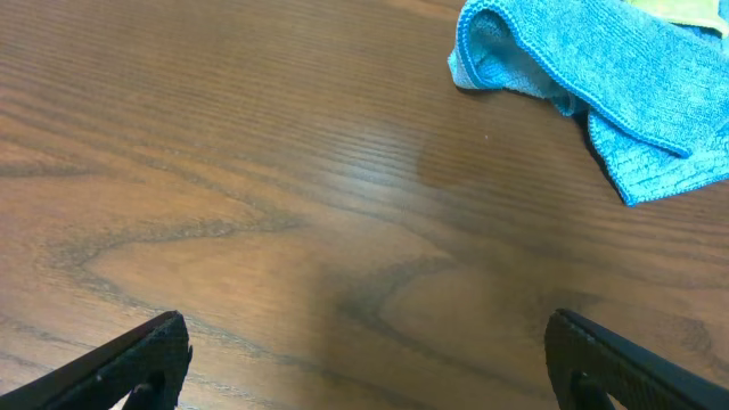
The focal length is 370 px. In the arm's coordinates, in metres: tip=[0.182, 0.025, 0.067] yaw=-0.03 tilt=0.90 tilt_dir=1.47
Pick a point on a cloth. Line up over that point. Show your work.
Cloth: pixel (588, 55)
Spot straight below the gripper: (343, 361)
Gap right in the picture ≈ 0.130 m
Gap up in the picture ≈ 0.158 m
Picture right, in the arm's axes = (cos(yaw), sin(yaw)) = (cos(-0.03), sin(-0.03)) = (1.000, -0.030)
Picture up, in the arm's axes = (-sin(yaw), cos(yaw)) = (0.030, 1.000)
Move = gap right × picture right + gap up × picture up = 0.130 × (1.000, -0.030) + 0.158 × (0.030, 1.000) = (0.135, 0.154) m
Goal = tip + move = (0.182, 0.025) + (0.135, 0.154) = (0.317, 0.179) m
Distance to move = √(0.135² + 0.154²) = 0.205 m
Already lined up (within 0.02 m)? 0.205 ≥ 0.02, so no
